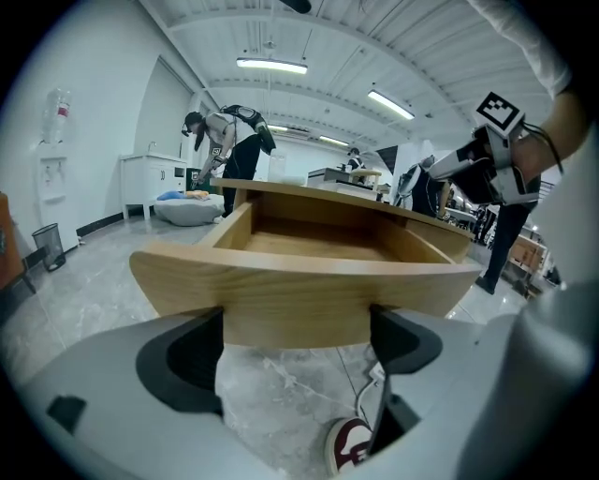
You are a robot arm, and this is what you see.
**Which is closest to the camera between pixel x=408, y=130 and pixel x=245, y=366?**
pixel x=245, y=366

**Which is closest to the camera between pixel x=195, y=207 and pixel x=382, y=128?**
pixel x=195, y=207

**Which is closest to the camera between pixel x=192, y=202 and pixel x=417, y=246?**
pixel x=417, y=246

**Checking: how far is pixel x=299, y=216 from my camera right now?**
14.9 in

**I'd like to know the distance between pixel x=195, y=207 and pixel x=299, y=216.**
50.3 in

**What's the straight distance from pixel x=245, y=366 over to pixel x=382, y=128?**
216.5 in

